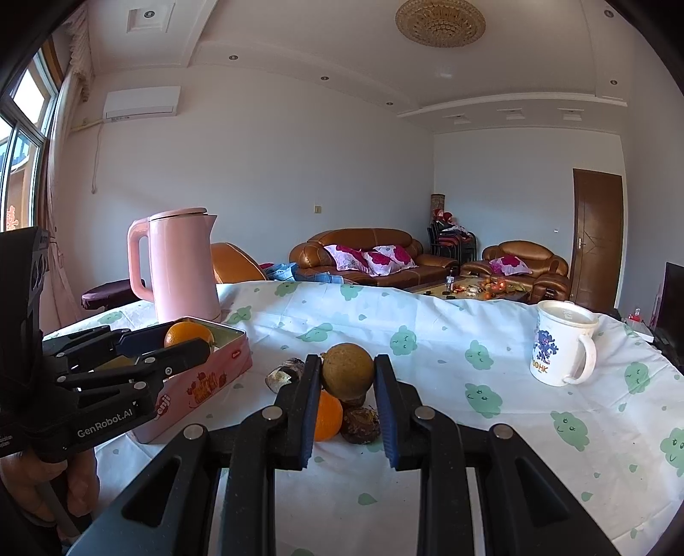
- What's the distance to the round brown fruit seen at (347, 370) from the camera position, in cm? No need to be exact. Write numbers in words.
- Eleven centimetres.
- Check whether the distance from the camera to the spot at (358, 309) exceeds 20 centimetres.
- Yes.
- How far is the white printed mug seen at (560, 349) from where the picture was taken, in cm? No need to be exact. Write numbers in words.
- Twenty-four centimetres.
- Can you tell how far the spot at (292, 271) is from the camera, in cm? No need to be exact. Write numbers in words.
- One hundred fifty-three centimetres.
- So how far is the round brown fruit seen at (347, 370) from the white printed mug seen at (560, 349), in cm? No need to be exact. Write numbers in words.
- Thirty centimetres.
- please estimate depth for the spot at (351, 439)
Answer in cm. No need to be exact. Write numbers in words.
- Twenty centimetres.
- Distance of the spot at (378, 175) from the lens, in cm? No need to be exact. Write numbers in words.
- Three hundred fifty-four centimetres.
